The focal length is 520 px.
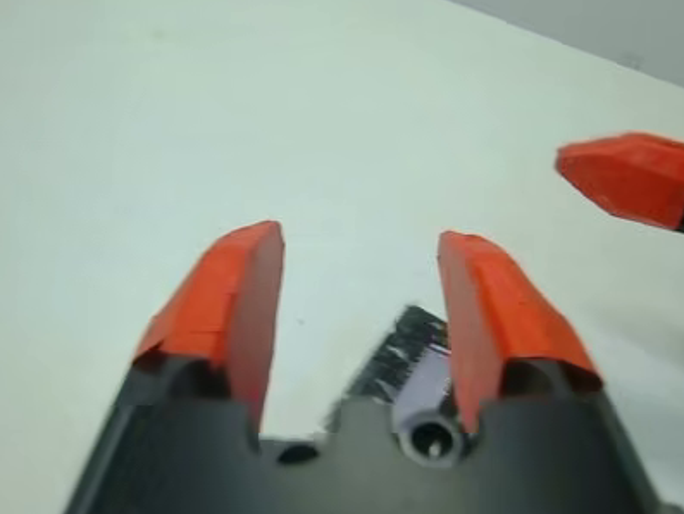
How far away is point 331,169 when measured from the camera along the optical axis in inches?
14.06

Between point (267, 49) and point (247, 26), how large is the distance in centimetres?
5.6

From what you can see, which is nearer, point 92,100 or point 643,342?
point 643,342

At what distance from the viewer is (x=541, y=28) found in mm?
810

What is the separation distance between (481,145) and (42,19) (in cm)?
38.6

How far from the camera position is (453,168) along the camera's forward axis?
1.284 ft

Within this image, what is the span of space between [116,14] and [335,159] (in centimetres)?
28.7

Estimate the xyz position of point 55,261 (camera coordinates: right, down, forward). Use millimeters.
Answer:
(-132, 2, 246)

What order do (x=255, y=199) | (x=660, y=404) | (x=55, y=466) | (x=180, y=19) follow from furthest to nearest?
(x=180, y=19) → (x=255, y=199) → (x=660, y=404) → (x=55, y=466)

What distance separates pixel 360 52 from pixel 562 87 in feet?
0.794

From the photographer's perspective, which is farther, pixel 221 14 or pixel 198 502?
pixel 221 14

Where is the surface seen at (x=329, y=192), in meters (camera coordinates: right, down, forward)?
(-0.008, -0.041, 0.333)

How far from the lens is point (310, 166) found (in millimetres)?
354

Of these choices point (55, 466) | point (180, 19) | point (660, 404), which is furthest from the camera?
point (180, 19)

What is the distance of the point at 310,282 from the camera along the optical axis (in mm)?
265

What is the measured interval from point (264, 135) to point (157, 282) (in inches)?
6.44

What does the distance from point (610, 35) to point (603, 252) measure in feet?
1.883

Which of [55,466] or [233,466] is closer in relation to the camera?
[233,466]

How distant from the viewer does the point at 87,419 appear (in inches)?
7.37

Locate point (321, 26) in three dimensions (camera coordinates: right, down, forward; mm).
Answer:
(-22, -255, 593)

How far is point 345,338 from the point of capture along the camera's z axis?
239 mm

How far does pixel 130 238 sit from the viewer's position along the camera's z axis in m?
0.268

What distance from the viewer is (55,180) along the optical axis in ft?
0.966
